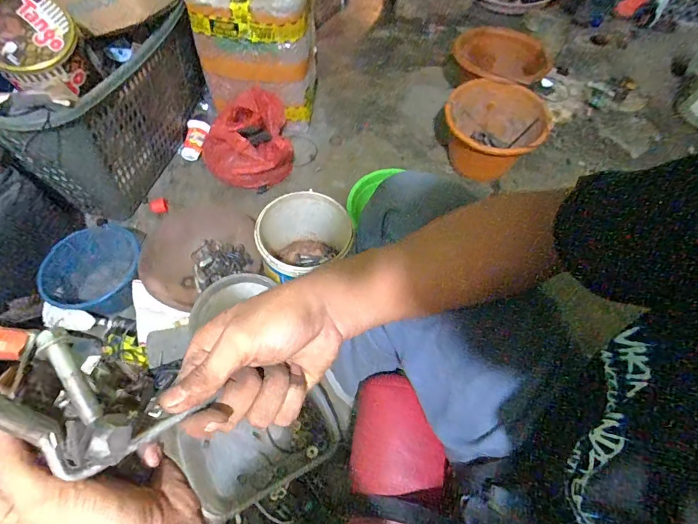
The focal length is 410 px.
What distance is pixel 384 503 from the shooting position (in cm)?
52.2

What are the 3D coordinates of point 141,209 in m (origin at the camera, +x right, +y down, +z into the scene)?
(-0.490, -0.123, 0.969)

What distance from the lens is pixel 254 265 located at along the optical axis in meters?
0.893

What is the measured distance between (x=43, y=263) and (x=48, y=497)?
2.516 ft

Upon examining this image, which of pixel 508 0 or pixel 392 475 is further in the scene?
pixel 508 0

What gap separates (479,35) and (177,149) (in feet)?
3.074

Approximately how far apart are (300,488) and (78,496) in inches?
22.27

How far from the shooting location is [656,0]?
4.918ft

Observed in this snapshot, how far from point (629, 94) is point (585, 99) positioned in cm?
14.4

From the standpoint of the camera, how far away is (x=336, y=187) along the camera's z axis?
1.038 meters

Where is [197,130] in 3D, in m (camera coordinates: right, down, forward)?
(-0.393, -0.340, 1.064)

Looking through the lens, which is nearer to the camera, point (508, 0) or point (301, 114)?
point (301, 114)

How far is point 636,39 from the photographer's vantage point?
1.470 meters

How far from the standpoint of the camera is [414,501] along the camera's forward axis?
0.506 meters

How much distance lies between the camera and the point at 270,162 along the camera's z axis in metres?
0.958

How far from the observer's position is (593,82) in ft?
4.278

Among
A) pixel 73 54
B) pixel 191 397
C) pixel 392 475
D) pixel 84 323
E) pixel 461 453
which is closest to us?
pixel 191 397

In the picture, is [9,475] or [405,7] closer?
[9,475]

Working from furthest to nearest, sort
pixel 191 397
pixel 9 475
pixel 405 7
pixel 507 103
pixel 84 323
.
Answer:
1. pixel 405 7
2. pixel 507 103
3. pixel 84 323
4. pixel 191 397
5. pixel 9 475

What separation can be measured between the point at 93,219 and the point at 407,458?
0.802m

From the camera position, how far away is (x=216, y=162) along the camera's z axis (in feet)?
3.236

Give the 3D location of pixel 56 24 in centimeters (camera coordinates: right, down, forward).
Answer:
(-46.2, -37.5, 64.9)

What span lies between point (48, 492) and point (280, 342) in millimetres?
133
